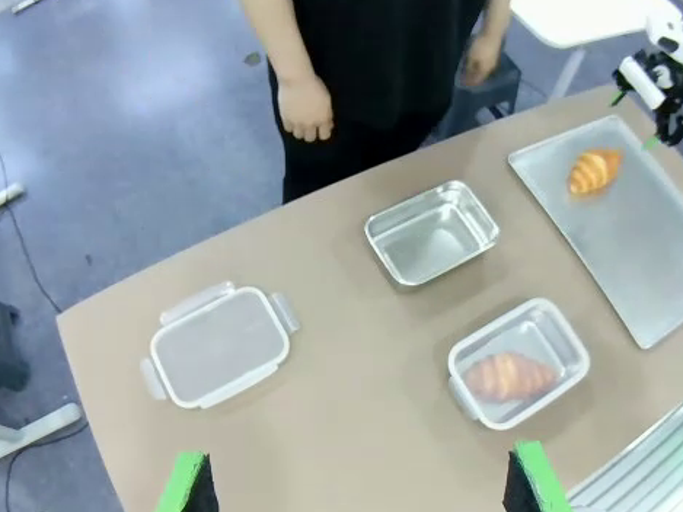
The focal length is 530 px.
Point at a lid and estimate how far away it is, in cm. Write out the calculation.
Pixel: (220, 342)
Edge pixels: (156, 374), (287, 309)
Size in pixels = sqrt((287 - 156)^2 + (374 - 309)^2) = 146 px
Physical size: about 21.5 cm
Distance = focal length * physical size / size in pixels = 530 * 21.5 / 146 = 78.0 cm
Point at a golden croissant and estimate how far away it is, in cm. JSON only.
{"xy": [501, 378], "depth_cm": 72.0}
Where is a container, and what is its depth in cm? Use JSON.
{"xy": [533, 329], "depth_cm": 77.3}
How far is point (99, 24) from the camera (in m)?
2.21
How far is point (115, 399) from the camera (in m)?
0.71
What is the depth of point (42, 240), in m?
1.77
